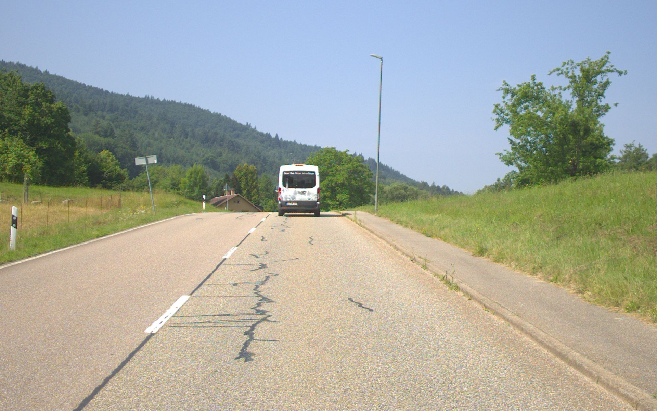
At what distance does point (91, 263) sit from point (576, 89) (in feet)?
113

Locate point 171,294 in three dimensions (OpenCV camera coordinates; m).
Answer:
(-2.19, 1.31, 16.57)

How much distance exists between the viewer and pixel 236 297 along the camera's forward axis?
16126mm

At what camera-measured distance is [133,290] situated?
17141 mm

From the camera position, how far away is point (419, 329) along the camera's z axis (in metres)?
12.6

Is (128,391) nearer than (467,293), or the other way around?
(128,391)

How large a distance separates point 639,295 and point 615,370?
4491 millimetres

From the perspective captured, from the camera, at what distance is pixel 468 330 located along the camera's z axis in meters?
12.5

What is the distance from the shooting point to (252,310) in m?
14.5

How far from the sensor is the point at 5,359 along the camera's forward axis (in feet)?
34.5

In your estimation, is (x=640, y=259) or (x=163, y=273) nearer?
(x=640, y=259)

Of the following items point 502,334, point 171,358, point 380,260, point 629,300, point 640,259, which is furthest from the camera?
point 380,260

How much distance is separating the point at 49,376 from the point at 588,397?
14.0ft

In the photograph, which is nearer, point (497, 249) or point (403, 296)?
point (403, 296)

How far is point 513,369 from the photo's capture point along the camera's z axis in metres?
9.76

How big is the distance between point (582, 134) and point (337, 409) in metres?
47.3

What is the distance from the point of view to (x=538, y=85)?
53595 mm

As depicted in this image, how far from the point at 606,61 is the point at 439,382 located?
152ft

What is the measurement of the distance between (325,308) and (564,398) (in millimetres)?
6371

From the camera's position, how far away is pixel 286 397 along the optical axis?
8.62 meters

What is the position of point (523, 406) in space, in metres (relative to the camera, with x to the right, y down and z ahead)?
(1.38, 1.43, 8.22)

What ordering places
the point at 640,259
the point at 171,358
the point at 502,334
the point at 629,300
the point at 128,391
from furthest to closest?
the point at 640,259, the point at 629,300, the point at 502,334, the point at 171,358, the point at 128,391

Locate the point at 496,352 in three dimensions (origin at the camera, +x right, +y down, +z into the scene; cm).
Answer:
(157, 138, 1078)
